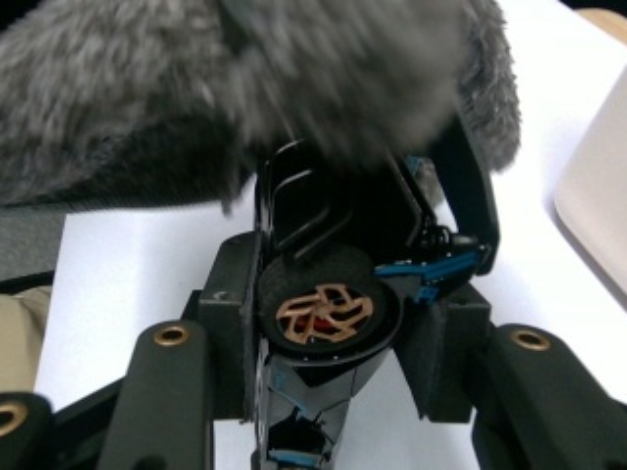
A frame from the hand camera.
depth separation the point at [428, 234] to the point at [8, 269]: 90.7 cm.
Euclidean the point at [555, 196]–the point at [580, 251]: 3.6 cm.
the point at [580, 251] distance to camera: 25.8 cm.
